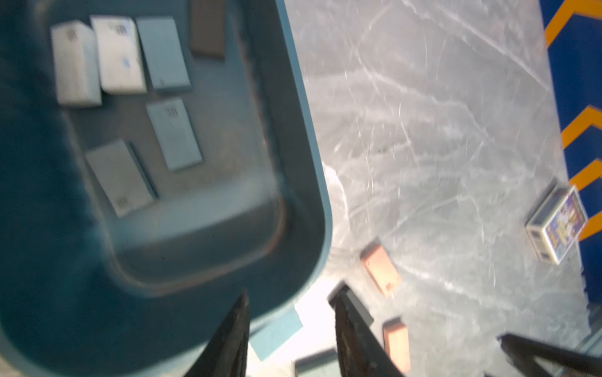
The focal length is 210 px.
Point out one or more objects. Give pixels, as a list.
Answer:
- small printed box (557, 225)

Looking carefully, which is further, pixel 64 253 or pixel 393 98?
pixel 393 98

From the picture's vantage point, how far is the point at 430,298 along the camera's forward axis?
0.804 feet

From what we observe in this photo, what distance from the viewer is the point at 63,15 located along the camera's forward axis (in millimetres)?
142

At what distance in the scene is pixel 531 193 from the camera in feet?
0.979

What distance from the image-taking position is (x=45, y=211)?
0.393 ft

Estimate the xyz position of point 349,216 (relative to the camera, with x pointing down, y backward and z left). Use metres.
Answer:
(0.030, -0.213, -0.055)

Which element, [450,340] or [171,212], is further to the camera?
[450,340]

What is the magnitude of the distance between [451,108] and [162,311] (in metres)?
0.340

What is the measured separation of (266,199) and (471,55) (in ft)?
0.997

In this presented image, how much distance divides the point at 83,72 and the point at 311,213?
0.170m

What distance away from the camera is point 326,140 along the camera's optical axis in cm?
20.4

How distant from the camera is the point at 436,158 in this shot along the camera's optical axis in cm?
24.6

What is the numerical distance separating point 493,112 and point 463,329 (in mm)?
260

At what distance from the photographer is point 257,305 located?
12.9 cm

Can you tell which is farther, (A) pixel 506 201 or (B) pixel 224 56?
(A) pixel 506 201

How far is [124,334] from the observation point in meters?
0.122

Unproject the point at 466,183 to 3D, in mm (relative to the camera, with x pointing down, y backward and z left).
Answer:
(-1, -260, -212)
